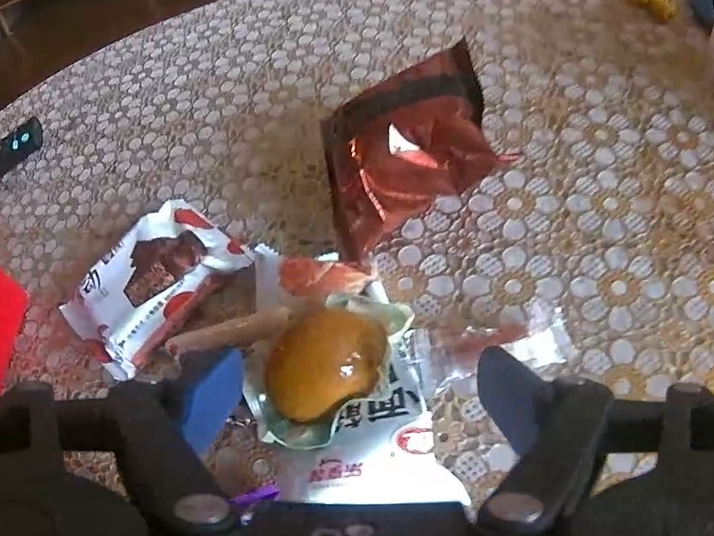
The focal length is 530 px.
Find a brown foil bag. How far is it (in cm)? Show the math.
Location: (402, 145)
Opposite edges: (332, 195), (482, 99)
Size in pixels = sqrt((482 - 332)^2 + (195 - 99)^2) = 178 px
Actual size ≈ 8.0 cm
Distance from the camera = focal length * actual size / size in pixels = 530 * 8.0 / 178 = 23.8 cm
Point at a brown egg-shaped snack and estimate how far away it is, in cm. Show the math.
Location: (327, 358)
Opposite edges: (268, 393), (383, 327)
Size in pixels = sqrt((383 - 268)^2 + (393 - 327)^2) = 133 px
Actual size ≈ 4.7 cm
Distance from the camera = focal length * actual size / size in pixels = 530 * 4.7 / 133 = 18.7 cm
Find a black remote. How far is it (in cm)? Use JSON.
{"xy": [6, 155], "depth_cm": 37.8}
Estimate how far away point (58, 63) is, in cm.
157.9
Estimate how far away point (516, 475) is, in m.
0.06
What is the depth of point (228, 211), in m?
0.29
